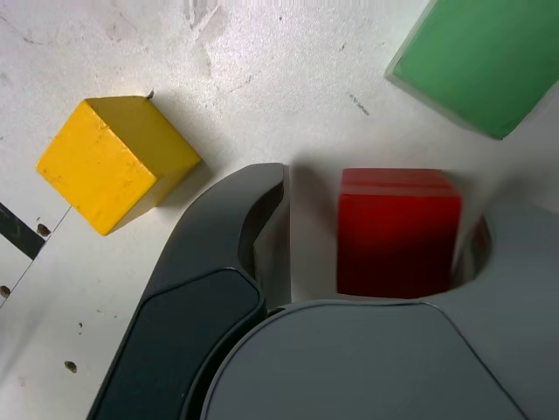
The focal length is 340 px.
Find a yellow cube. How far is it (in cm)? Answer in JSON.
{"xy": [117, 157], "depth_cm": 13.0}
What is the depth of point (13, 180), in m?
0.194
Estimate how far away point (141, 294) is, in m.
0.200
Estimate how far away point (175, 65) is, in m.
0.150
